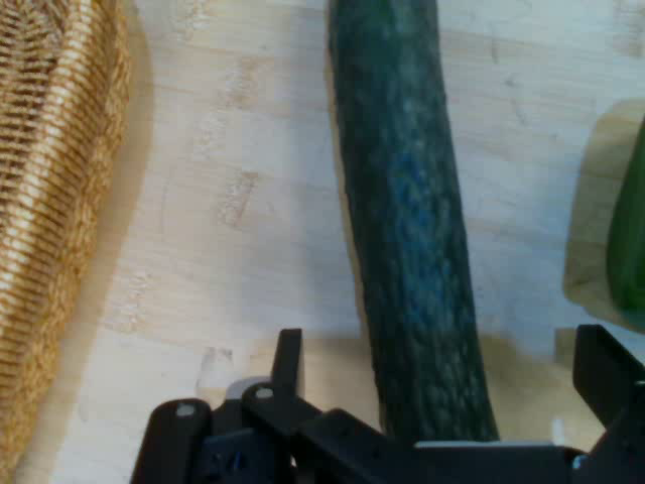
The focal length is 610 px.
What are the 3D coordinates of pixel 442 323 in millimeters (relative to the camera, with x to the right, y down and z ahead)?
(35, 24, 178)

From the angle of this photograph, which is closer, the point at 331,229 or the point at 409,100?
the point at 409,100

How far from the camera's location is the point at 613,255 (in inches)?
7.59

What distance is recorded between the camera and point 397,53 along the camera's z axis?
200 mm

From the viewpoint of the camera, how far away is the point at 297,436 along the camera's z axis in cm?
11.0

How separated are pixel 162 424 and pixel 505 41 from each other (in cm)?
18.9

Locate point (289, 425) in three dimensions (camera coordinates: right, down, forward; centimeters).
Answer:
(-0.6, 3.5, 11.8)

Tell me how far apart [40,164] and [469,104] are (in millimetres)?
148

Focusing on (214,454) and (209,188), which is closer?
(214,454)

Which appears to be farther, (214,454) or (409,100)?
(409,100)

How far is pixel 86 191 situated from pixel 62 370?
74 mm

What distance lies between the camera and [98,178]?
0.653 feet

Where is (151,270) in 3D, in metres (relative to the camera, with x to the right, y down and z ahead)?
(-0.064, 0.011, 0.229)

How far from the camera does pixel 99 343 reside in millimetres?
224

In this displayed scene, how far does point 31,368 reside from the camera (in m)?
0.190

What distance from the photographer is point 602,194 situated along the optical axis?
212 millimetres

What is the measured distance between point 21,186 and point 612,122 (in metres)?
0.192

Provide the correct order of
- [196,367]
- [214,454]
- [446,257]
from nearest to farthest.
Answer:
[214,454] < [446,257] < [196,367]

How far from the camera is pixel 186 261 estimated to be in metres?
0.228

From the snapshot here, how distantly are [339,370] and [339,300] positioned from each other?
0.024m

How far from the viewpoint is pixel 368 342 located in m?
0.210

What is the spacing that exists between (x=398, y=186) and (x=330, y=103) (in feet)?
0.205

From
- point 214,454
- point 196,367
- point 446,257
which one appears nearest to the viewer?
point 214,454
